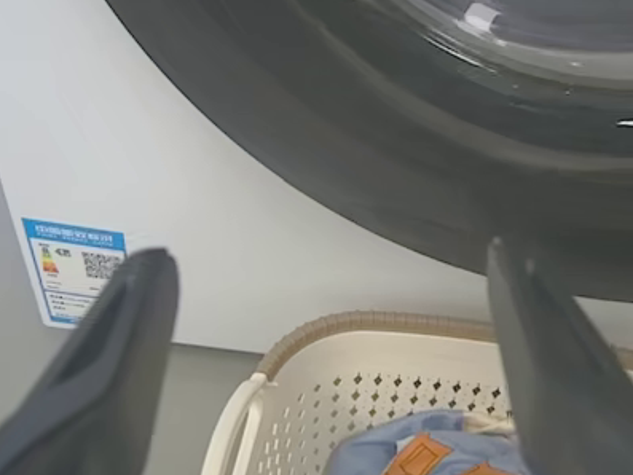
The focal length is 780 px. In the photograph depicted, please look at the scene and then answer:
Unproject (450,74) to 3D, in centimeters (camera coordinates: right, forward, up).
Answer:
(6.2, 35.7, 7.5)

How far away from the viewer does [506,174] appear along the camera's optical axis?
37.7cm

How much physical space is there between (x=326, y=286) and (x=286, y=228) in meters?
0.057

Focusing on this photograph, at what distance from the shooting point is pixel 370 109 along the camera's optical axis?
1.200ft

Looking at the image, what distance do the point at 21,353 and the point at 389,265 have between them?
0.280m

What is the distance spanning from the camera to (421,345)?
18.46 inches

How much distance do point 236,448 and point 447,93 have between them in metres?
0.206

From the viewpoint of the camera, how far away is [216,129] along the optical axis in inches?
16.64

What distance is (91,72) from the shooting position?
1.323ft

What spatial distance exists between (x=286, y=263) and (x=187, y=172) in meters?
0.091

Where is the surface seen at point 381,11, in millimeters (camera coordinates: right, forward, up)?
(30, 350, 103)

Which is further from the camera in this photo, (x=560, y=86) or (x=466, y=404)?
(x=466, y=404)

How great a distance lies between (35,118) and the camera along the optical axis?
433 mm

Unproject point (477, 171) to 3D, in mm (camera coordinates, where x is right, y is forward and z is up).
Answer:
(78, 378, 32)

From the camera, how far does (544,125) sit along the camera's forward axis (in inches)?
14.24

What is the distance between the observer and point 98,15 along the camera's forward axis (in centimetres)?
37.6

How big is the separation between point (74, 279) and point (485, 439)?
0.917ft

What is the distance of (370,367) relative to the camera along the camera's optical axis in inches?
18.94

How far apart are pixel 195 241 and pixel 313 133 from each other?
14.6cm
